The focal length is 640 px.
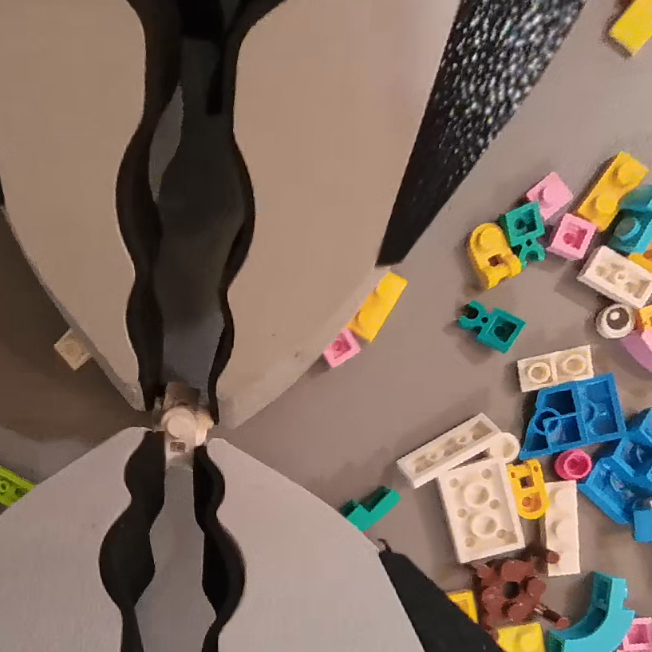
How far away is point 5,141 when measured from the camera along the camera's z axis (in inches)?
4.13

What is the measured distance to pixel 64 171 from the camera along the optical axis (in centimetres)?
10.7

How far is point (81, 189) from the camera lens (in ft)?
0.357

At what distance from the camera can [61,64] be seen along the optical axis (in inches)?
3.91

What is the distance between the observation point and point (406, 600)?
3.32 inches

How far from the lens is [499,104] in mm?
102

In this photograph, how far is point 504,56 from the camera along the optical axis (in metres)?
0.099

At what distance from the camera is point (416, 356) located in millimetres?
173

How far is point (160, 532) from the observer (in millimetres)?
155
